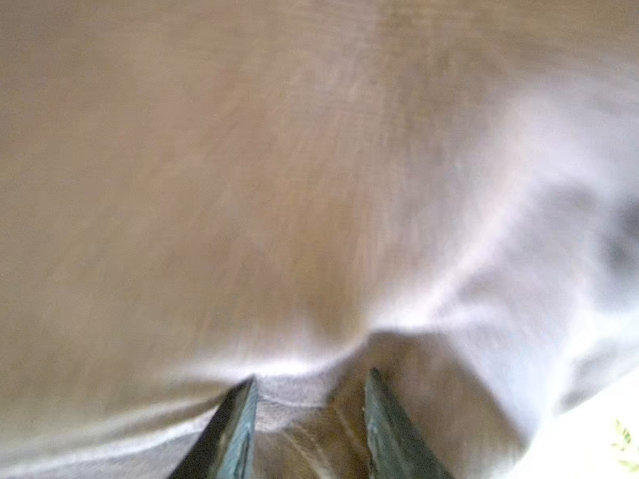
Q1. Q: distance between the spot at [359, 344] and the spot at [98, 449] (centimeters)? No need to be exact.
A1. 9 cm.

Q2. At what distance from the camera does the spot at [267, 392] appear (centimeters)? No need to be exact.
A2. 9 cm.

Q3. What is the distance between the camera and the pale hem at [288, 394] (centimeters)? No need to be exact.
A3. 10 cm.

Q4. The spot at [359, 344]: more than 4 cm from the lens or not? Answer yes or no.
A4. Yes.

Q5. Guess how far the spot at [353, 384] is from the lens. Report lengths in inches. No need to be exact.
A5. 4 in.

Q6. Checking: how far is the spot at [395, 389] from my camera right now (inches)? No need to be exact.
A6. 4 in.

